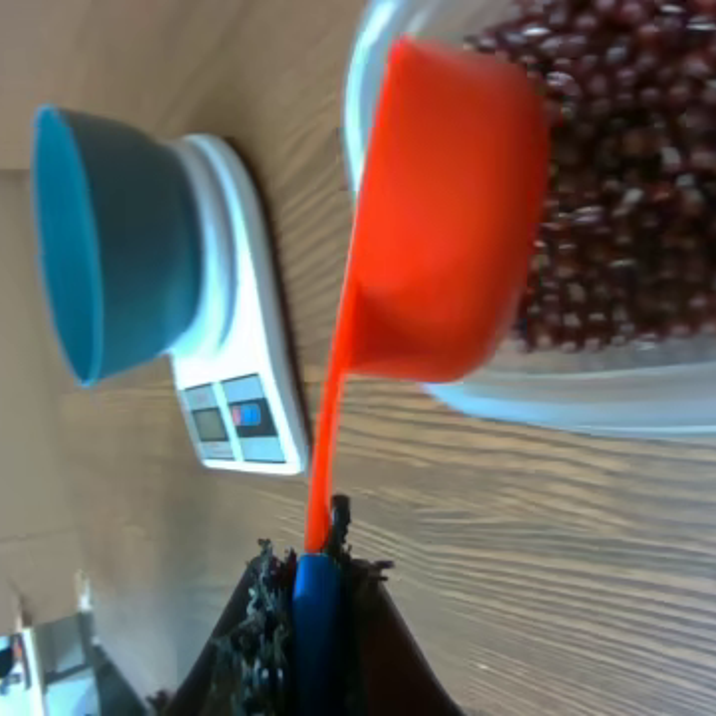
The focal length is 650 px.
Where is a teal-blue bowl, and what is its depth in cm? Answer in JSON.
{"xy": [118, 227], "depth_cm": 32.5}
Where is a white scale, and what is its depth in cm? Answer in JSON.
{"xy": [231, 360], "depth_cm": 39.8}
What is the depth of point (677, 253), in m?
0.15
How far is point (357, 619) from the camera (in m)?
0.07
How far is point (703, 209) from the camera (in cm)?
14.8
